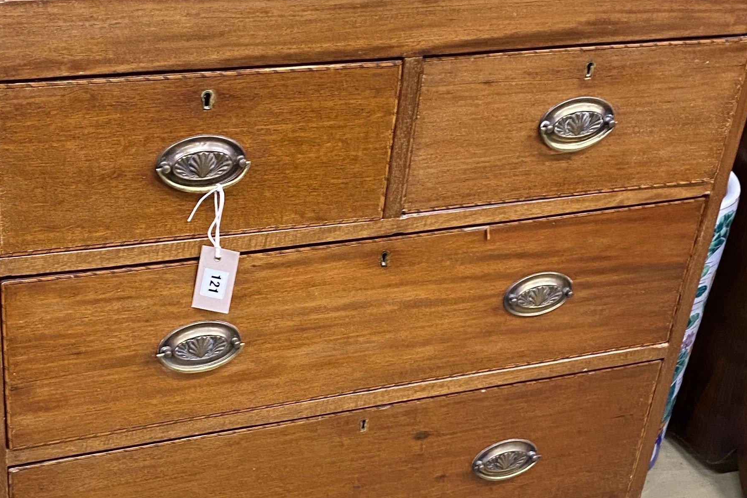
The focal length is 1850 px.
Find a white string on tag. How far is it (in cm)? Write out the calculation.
Position in the image: (216, 216)
Edge pixels: (213, 185), (214, 259)
Size in the image = √((214 − 213)² + (259 − 185)²) = 74 px
True size ≈ 7.0 cm
Depth = focal length × true size ÷ size in the image = 1850 × 7.0 ÷ 74 = 175.0 cm
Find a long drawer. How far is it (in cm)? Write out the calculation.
Position in the image: (335, 321)
Edge pixels: (8, 371), (684, 266)
Size in the image = √((684 − 8)² + (371 − 266)²) = 684 px
True size ≈ 68.8 cm
Depth = focal length × true size ÷ size in the image = 1850 × 68.8 ÷ 684 = 186.1 cm
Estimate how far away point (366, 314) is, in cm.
186.8
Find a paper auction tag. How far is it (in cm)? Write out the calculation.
Position in the image: (216, 279)
Edge pixels: (209, 310), (220, 248)
Size in the image = √((220 − 209)² + (310 − 248)²) = 63 px
True size ≈ 6.0 cm
Depth = focal length × true size ÷ size in the image = 1850 × 6.0 ÷ 63 = 176.2 cm
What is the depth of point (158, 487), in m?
1.889
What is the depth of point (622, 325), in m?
2.016
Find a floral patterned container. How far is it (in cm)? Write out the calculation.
Position in the image: (702, 297)
Edge pixels: (651, 465), (735, 175)
Size in the image = √((735 − 651)² + (465 − 175)²) = 302 px
True size ≈ 37.0 cm
Depth = focal length × true size ÷ size in the image = 1850 × 37.0 ÷ 302 = 226.7 cm
